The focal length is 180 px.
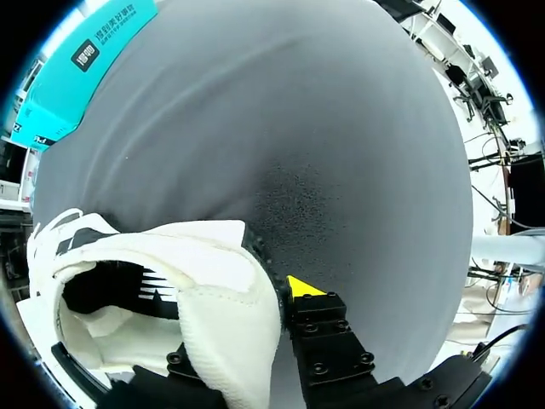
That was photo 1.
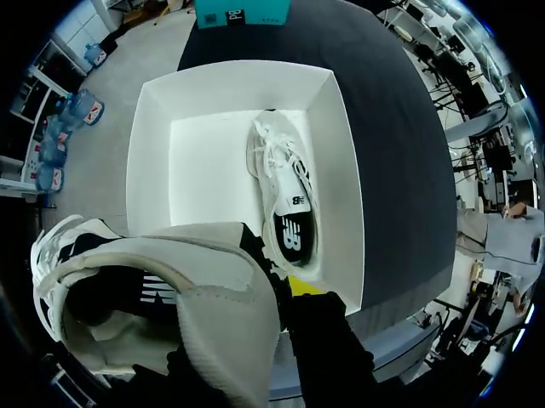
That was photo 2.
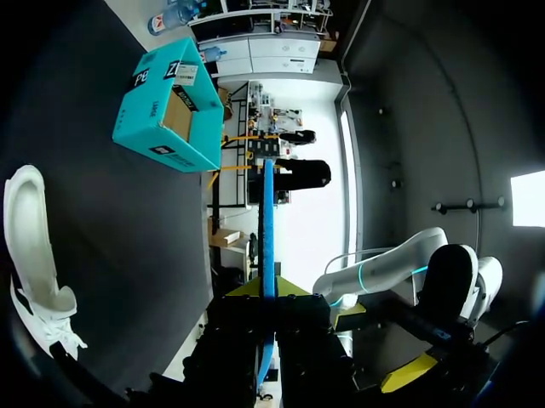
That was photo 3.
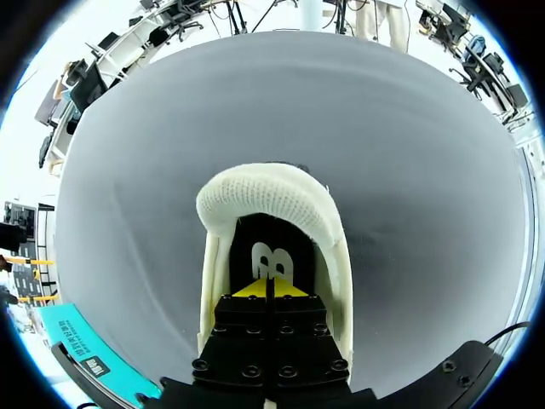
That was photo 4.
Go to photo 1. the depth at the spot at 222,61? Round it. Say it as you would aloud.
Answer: fifteen centimetres
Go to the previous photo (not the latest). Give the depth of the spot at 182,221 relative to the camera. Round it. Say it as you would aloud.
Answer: sixty-four centimetres
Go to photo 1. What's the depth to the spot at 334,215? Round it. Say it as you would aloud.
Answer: fourteen centimetres
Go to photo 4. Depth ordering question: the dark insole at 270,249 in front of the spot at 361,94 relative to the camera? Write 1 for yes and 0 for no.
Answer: 1
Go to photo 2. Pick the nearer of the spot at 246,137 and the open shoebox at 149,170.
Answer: the open shoebox at 149,170
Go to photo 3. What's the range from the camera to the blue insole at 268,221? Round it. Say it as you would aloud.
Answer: eleven centimetres
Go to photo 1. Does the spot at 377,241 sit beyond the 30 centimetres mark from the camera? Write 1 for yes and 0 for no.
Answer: 0
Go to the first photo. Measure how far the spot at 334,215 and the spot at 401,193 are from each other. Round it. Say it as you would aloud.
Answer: eight centimetres
